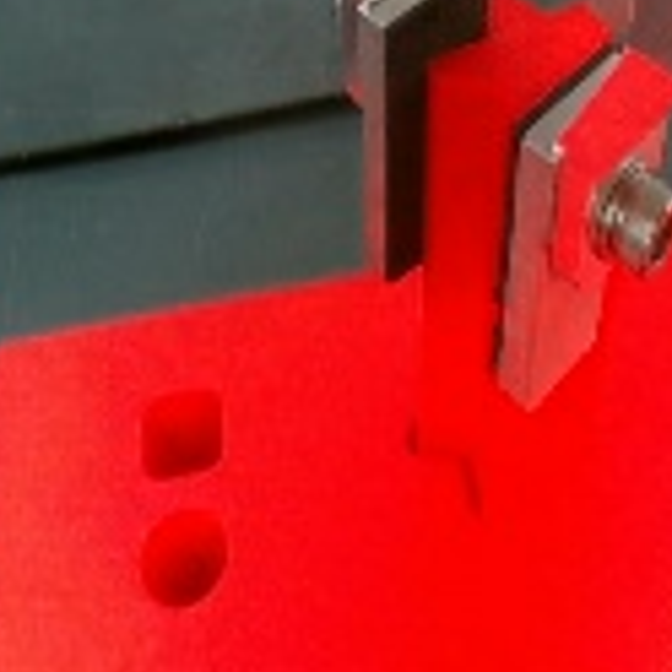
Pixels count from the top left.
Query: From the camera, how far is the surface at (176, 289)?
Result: Approximately 286 millimetres
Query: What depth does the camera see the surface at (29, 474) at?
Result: Approximately 188 millimetres
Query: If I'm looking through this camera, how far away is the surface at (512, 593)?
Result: Approximately 161 millimetres
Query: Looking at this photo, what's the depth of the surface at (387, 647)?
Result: Approximately 158 millimetres
